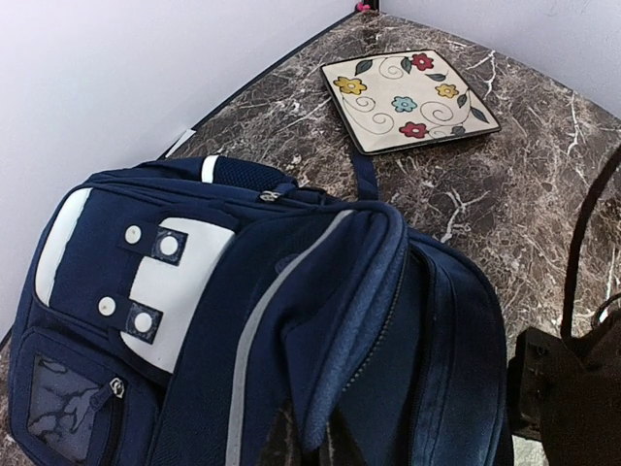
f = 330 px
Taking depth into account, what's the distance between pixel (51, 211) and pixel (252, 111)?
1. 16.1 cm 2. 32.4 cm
2

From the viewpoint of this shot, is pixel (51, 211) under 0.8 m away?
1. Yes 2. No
1

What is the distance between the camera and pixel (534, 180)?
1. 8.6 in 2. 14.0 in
2

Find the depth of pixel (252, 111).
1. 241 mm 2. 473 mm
2

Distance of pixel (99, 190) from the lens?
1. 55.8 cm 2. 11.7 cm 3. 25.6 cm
3

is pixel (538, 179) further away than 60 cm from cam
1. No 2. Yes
1

